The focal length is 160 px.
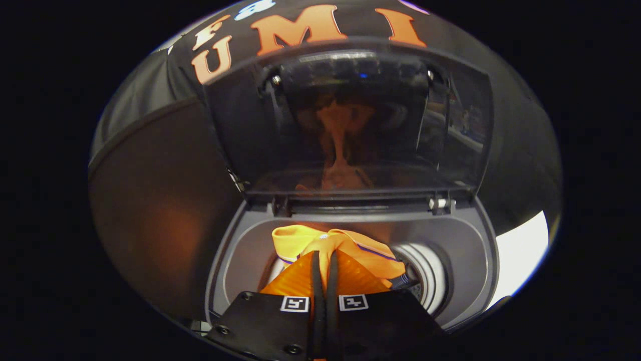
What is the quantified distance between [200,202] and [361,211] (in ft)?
0.84

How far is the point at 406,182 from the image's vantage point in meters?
0.22

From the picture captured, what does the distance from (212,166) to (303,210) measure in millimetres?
177

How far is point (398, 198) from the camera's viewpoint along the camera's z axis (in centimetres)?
23.0

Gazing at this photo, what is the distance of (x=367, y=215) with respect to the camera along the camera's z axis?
23.3 cm

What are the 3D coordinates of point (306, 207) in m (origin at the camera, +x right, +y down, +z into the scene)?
(-0.031, 0.045, 0.262)

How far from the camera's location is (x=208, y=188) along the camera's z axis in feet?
0.70

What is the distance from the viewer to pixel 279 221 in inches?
9.48

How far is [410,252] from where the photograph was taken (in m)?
0.24

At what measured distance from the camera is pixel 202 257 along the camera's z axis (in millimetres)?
169

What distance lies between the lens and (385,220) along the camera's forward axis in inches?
8.71

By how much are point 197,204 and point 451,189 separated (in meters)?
0.41

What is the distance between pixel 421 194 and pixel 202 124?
37.7 cm

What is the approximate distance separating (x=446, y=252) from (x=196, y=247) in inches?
16.12

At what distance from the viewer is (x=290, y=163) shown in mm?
240

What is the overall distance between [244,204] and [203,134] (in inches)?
6.59

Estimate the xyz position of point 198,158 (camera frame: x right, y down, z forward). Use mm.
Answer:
(-198, -45, 190)

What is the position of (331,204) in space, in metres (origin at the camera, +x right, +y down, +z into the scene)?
(0.011, 0.039, 0.255)
